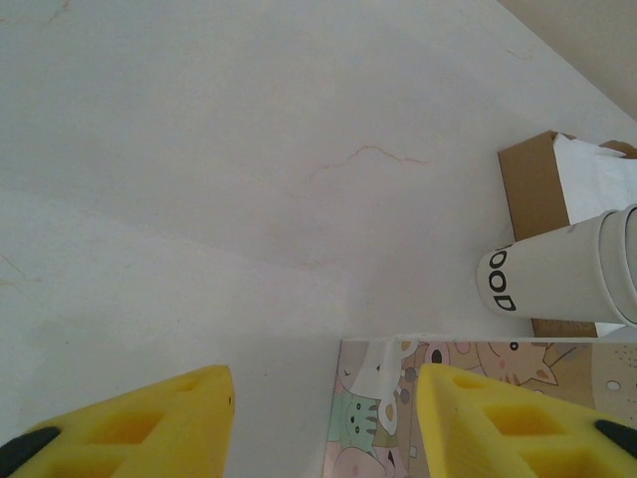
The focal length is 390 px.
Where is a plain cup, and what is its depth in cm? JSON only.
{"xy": [547, 276], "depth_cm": 30.2}
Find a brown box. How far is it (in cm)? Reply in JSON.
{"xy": [528, 163], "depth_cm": 39.3}
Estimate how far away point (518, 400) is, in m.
0.07
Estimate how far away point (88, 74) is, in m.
0.22
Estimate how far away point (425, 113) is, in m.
0.37
